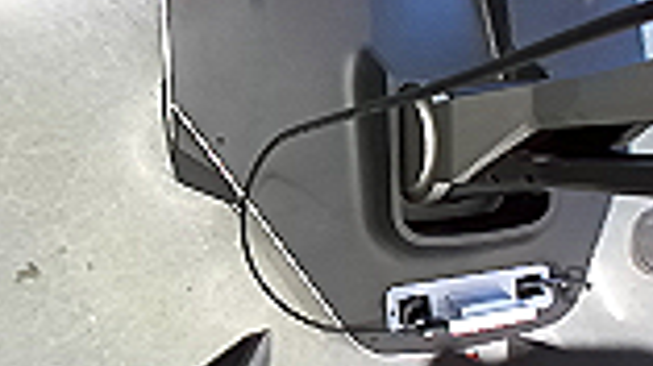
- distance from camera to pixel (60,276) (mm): 632
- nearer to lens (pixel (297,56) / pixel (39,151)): pixel (297,56)
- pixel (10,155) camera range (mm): 608
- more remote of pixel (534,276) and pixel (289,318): pixel (289,318)
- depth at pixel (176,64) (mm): 388
